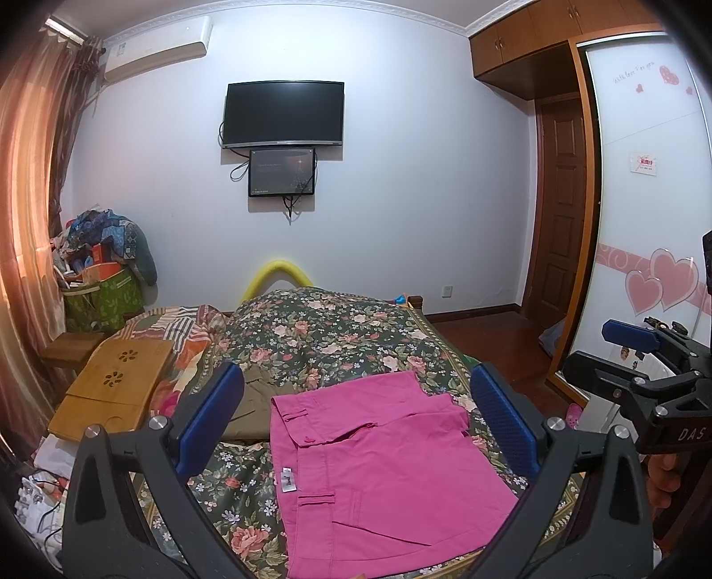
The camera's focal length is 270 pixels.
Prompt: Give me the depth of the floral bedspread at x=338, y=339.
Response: 76.9 centimetres

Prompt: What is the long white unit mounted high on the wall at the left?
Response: An air conditioner

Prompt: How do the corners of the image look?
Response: The corners are dark, as if shaded by the edge of a wide-angle lens.

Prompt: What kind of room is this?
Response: A bedroom

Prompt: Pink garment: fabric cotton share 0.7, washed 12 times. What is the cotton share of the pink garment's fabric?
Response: 0.7

